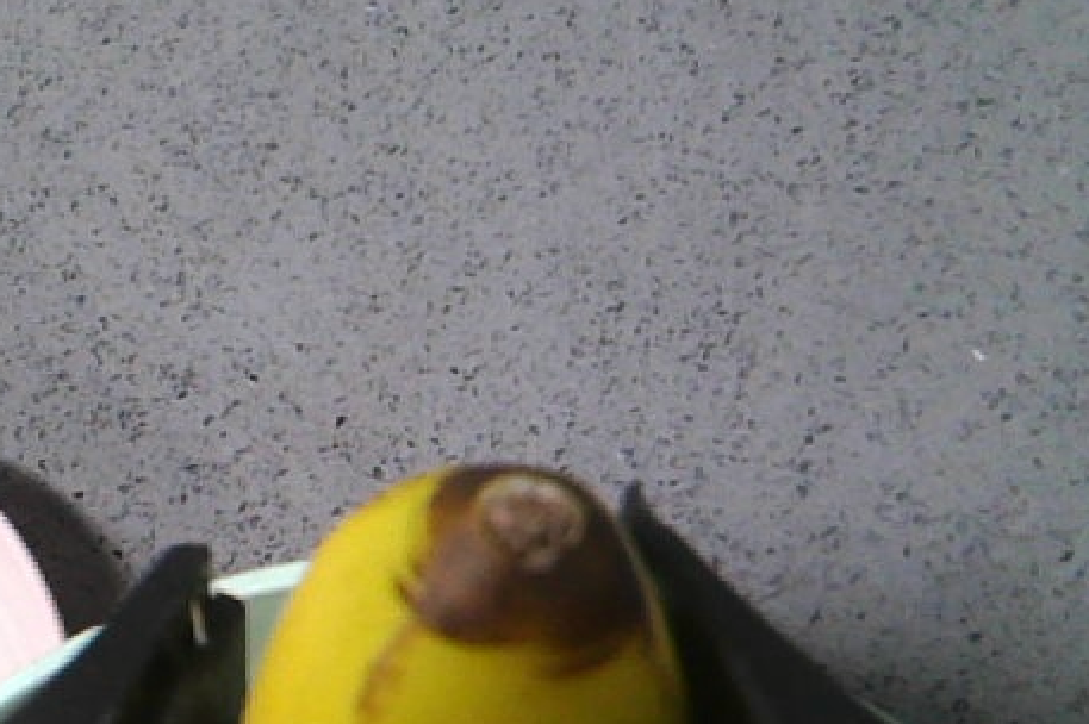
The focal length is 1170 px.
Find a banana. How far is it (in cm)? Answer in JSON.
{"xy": [468, 708], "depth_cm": 7.7}
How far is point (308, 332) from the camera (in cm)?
29.3
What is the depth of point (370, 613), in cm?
8.2
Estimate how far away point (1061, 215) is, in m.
0.268
